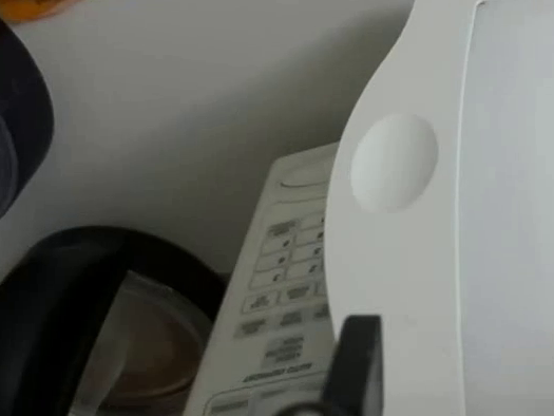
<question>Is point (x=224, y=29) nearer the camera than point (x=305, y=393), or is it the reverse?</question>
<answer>point (x=305, y=393)</answer>
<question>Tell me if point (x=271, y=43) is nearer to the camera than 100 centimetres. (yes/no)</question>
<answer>Yes</answer>
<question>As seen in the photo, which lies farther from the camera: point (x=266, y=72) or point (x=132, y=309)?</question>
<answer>point (x=132, y=309)</answer>
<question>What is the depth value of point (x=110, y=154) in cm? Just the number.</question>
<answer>50.0</answer>
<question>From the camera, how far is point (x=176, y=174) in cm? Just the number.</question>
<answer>50.1</answer>
